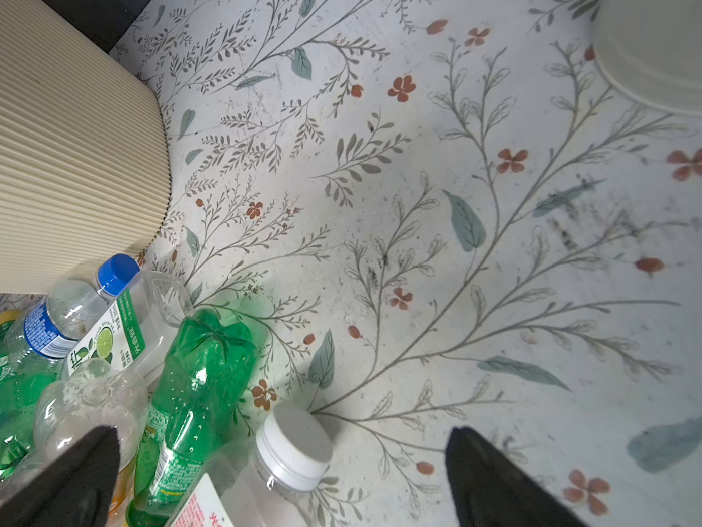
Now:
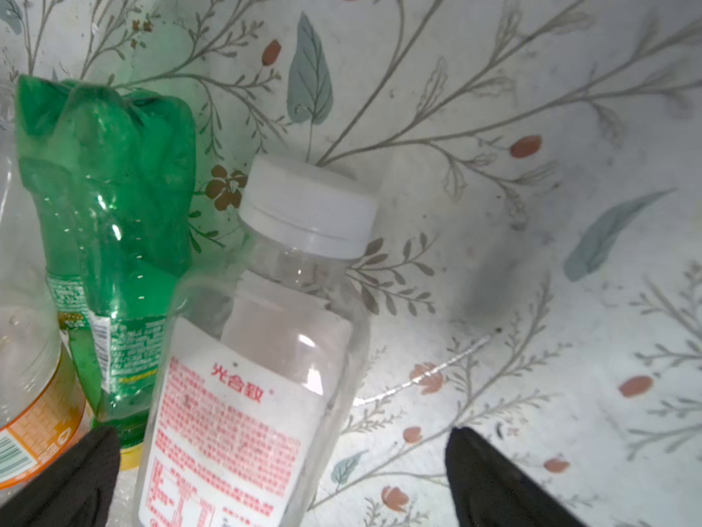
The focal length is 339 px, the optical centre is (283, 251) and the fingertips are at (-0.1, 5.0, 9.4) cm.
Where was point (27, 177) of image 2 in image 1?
[168, 358]
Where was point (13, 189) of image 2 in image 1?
[157, 349]
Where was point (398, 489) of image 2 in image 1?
out of view
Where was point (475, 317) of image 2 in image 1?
out of view
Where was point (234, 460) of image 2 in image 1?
out of view
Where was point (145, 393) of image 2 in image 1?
[169, 505]
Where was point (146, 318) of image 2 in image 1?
[190, 461]
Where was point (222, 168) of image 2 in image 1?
[265, 383]
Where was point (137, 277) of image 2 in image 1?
[194, 437]
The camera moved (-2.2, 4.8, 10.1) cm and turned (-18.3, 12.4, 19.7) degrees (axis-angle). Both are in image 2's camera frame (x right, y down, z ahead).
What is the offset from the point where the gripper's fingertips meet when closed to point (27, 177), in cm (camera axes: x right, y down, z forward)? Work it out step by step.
Same point in image 1: (168, 358)
Lens distortion: small, but non-square pixels can throw off triangulation
Estimated depth ≈ 10.5 cm
Right of the camera = (x - centre x) × depth / focal length = (27 - 283) × 10.5 / 339 = -7.9 cm
Down from the camera = (y - centre y) × depth / focal length = (177 - 251) × 10.5 / 339 = -2.3 cm
From the fingertips = (right, down, depth) - fingertips = (-7.9, -2.3, 10.5) - (-0.1, 5.0, 9.4) = (-7.8, -7.3, 1.1) cm
Would the fingertips close on that exact spot? no
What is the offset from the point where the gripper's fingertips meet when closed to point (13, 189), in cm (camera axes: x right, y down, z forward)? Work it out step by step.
Same point in image 1: (157, 349)
Lens distortion: small, but non-square pixels can throw off triangulation
Estimated depth ≈ 13.1 cm
Right of the camera = (x - centre x) × depth / focal length = (13 - 283) × 13.1 / 339 = -10.4 cm
Down from the camera = (y - centre y) × depth / focal length = (189 - 251) × 13.1 / 339 = -2.4 cm
From the fingertips = (right, down, depth) - fingertips = (-10.4, -2.4, 13.1) - (-0.1, 5.0, 9.4) = (-10.3, -7.4, 3.7) cm
Would the fingertips close on that exact spot? no
